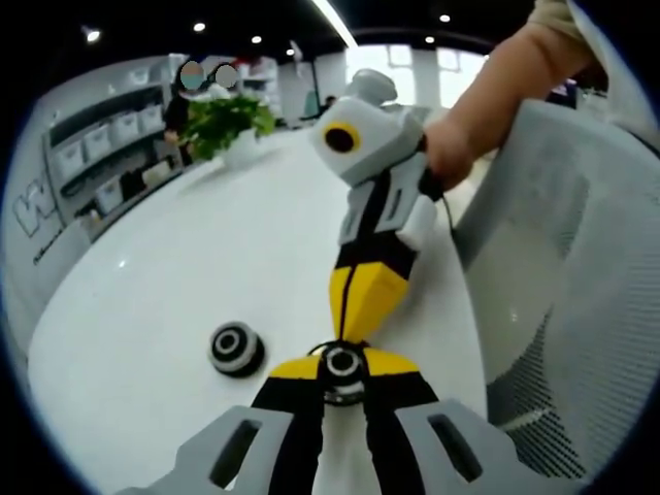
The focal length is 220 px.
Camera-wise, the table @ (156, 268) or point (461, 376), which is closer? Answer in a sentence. The table @ (156, 268) and point (461, 376) differ in depth, and the closer of them is point (461, 376).
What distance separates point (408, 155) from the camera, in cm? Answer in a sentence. In camera coordinates, point (408, 155) has a depth of 14.1 cm.
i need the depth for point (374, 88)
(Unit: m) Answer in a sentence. The range from the camera to point (374, 88) is 0.121 m.
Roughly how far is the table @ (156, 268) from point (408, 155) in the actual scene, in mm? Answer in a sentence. distance from the table @ (156, 268) to point (408, 155) is roughly 370 mm
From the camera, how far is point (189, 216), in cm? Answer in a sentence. From the lens, point (189, 216) is about 39.9 cm away.
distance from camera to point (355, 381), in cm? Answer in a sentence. In camera coordinates, point (355, 381) has a depth of 11.0 cm.
